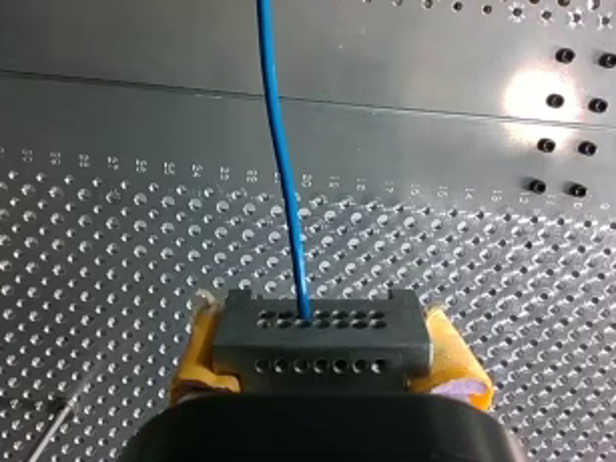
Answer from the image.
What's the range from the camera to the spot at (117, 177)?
In this image, the depth of the spot at (117, 177) is roughly 439 millimeters.
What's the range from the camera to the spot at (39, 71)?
In this image, the depth of the spot at (39, 71) is roughly 419 millimeters.
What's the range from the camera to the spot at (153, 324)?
In this image, the depth of the spot at (153, 324) is roughly 472 millimeters.
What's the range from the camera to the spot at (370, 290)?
In this image, the depth of the spot at (370, 290) is roughly 465 millimeters.
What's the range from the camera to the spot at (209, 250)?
In this image, the depth of the spot at (209, 250) is roughly 455 millimeters.
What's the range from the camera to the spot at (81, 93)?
In this image, the depth of the spot at (81, 93) is roughly 423 millimeters.
